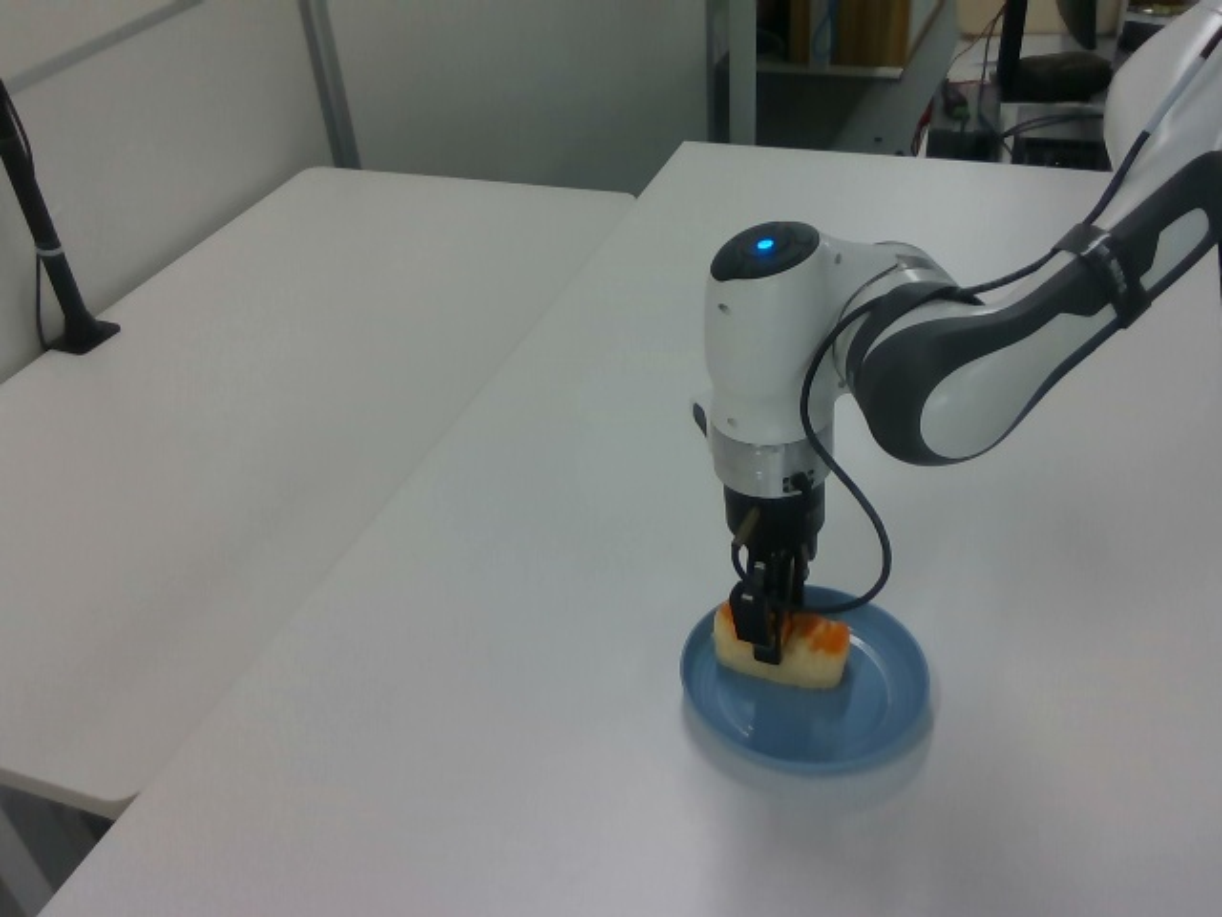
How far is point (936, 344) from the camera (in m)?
0.682
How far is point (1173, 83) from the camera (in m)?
0.697
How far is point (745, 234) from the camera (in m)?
0.757
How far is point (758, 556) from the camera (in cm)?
85.8
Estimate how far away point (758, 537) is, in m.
0.847
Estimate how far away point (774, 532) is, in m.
0.840
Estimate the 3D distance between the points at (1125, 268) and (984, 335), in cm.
9.1
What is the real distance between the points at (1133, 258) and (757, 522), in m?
0.303
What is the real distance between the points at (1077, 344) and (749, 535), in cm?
26.7
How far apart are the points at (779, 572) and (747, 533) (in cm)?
4.9
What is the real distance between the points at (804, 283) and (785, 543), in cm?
21.0
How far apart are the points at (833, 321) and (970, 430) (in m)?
0.121
